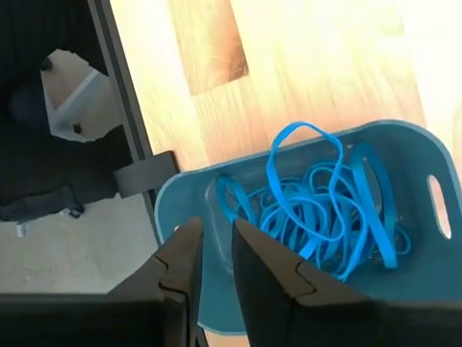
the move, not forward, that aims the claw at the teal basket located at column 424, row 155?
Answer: right by 10.4 centimetres, then up by 1.1 centimetres
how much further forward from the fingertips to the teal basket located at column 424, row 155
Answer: 4.9 centimetres
